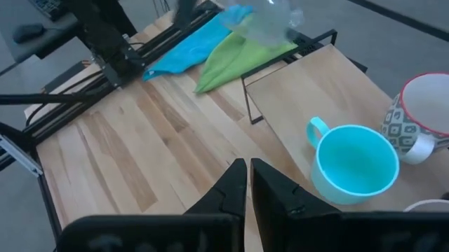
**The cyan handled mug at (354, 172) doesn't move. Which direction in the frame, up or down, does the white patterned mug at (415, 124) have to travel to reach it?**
down

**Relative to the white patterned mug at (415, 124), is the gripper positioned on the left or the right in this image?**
left

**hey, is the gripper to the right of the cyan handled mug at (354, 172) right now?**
nope

